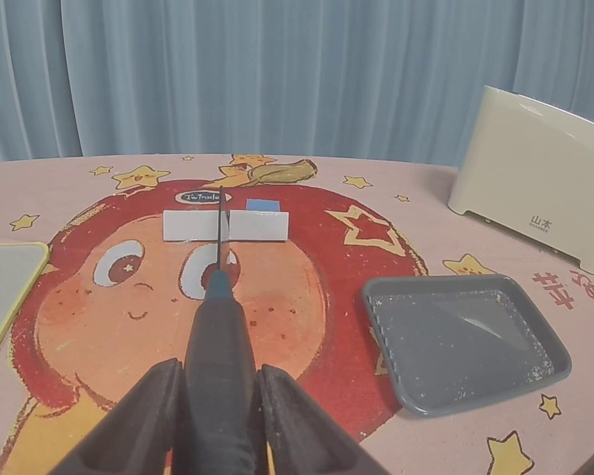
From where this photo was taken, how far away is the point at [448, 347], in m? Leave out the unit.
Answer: 0.188
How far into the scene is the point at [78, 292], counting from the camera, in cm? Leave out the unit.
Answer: 17.7
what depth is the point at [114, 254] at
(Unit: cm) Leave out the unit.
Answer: 22.0
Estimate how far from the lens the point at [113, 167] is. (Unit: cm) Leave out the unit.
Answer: 37.5
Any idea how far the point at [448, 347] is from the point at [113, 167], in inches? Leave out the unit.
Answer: 18.4
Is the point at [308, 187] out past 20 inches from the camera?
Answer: Nope
